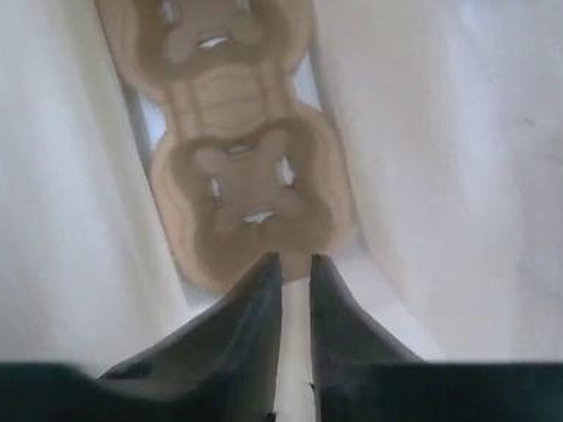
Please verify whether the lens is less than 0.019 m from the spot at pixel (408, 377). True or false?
False
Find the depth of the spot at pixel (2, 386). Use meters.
0.035 m
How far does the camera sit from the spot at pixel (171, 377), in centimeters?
7.3 cm
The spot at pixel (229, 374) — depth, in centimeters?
7.3 cm
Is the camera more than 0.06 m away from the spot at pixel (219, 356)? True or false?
True
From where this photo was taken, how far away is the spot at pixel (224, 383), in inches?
2.7 in
